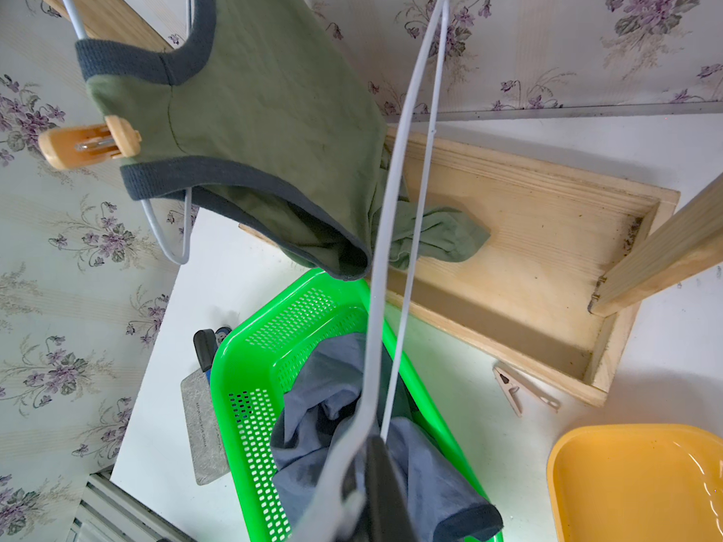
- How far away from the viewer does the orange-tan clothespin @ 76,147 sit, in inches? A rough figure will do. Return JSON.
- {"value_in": 5}
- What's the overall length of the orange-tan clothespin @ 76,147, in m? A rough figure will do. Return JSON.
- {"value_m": 0.04}
